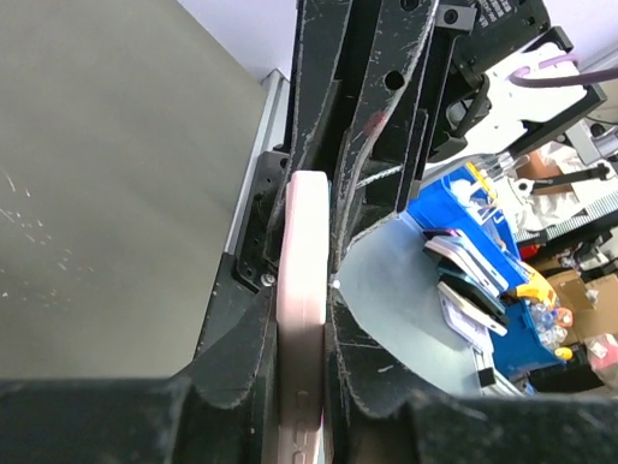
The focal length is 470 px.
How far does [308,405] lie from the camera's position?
0.111 meters

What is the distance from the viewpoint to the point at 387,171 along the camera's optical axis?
0.215 metres

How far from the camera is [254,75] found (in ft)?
2.351

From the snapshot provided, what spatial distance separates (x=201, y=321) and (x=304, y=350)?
11.18 inches

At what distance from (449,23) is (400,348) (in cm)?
47.1

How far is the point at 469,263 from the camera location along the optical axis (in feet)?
2.575

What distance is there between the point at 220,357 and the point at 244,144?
0.483 m

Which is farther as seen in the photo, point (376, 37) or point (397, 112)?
point (397, 112)

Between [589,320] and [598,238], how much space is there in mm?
1013

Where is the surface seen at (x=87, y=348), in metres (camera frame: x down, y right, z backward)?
(0.073, -0.140, -0.291)

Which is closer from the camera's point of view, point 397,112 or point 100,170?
point 397,112

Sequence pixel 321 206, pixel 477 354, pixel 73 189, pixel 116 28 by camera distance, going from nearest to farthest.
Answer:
pixel 321 206 → pixel 73 189 → pixel 116 28 → pixel 477 354

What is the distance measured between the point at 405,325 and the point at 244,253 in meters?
0.300

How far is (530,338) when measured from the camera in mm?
2663

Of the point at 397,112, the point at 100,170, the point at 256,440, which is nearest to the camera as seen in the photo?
the point at 256,440

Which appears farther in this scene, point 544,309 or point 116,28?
point 544,309

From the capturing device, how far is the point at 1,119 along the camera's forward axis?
31.9cm

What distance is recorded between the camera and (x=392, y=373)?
81mm

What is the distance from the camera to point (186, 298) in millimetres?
375

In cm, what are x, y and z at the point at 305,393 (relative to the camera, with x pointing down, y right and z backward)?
(3.8, -0.1, -11.0)

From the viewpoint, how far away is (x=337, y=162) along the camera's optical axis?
0.180 m

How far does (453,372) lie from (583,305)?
3.872 m

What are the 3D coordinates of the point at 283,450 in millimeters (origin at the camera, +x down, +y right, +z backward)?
(53, -6, -114)
